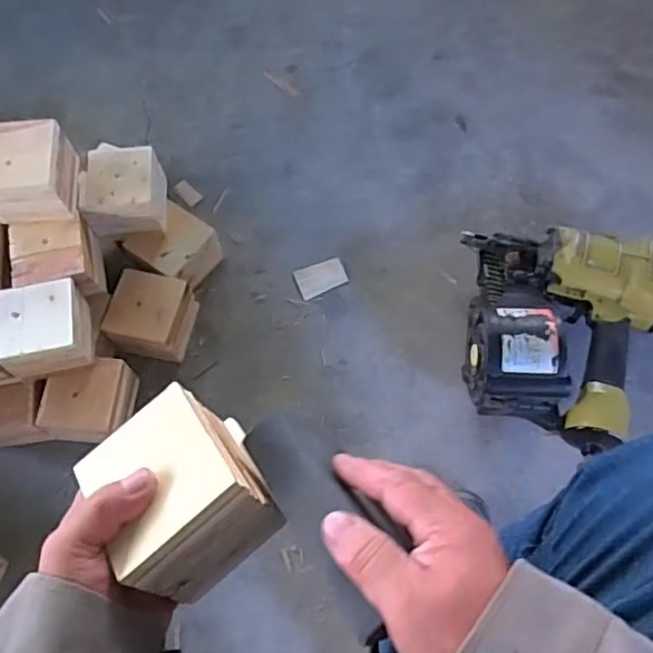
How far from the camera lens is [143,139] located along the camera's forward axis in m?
1.074

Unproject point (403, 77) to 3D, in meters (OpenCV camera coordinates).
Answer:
(0.133, -0.428, 1.090)

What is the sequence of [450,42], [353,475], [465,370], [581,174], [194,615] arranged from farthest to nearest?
1. [450,42]
2. [581,174]
3. [465,370]
4. [194,615]
5. [353,475]

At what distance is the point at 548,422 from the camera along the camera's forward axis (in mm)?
773

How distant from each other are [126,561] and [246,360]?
0.539m

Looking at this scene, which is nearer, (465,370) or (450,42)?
(465,370)

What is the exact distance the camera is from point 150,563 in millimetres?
359

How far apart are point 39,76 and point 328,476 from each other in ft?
3.581

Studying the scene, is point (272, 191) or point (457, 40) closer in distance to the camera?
point (272, 191)

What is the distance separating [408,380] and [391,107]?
1.572 ft

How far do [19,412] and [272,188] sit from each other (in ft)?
1.604

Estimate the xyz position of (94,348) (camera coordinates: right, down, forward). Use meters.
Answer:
(-0.306, 0.029, 0.834)

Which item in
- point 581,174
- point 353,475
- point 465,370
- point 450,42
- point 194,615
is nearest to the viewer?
point 353,475

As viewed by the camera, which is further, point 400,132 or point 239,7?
point 239,7

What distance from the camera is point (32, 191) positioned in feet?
2.476

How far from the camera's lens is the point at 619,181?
986 mm

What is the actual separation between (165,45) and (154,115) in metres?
0.161

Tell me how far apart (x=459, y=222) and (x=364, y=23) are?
445 mm

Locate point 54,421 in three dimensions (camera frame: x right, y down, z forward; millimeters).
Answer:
(-341, 119, 794)

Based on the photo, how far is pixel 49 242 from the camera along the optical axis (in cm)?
80.6

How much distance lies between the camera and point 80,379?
801 mm

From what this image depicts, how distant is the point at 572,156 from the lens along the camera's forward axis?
0.996 meters

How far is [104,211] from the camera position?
82.6cm
